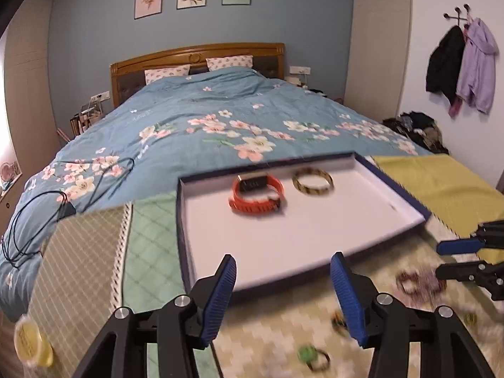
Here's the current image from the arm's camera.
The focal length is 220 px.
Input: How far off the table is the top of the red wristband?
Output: around 2.2 centimetres
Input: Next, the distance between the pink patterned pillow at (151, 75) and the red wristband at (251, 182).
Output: around 199.9 centimetres
